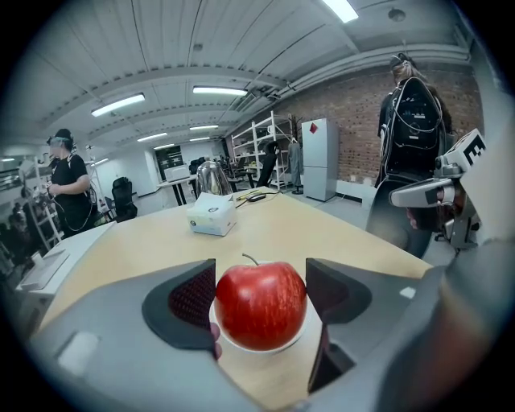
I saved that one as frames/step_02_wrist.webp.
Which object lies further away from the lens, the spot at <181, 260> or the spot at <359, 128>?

The spot at <359, 128>

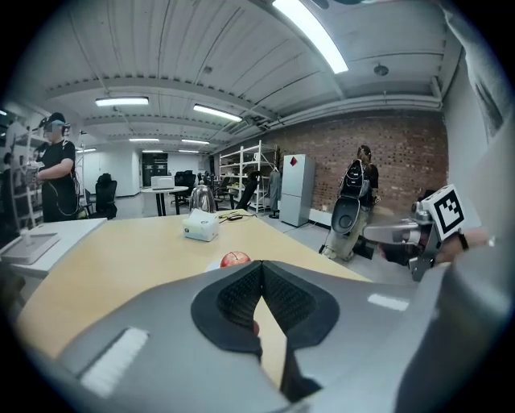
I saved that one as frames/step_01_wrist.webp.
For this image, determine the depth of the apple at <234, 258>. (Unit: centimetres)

About 27 cm

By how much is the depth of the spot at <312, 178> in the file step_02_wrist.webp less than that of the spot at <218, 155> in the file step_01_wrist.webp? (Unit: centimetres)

272 cm

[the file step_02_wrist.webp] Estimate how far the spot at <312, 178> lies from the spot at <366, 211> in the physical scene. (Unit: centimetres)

About 118 cm

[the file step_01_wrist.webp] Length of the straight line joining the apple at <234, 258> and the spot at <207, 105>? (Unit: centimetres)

About 372 cm

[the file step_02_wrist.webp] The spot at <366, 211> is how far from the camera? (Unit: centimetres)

About 175 cm

